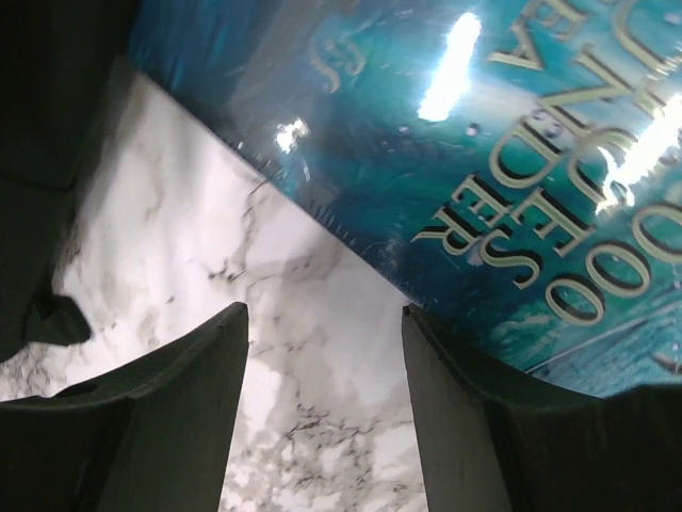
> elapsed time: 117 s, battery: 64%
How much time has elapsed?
117 s
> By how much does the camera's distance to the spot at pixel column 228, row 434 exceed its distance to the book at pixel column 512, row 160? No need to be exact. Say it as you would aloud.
Two centimetres
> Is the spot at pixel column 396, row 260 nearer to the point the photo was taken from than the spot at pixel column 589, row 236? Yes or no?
No
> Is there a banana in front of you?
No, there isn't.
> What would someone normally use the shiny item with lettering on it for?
It looks like a book, which is normally used for reading.
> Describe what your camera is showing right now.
A glossy blue-green book with raised pale lettering lies on a white and grey marbled surface, with two dark gripper fingers at the bottom and a dark object at the left edge.
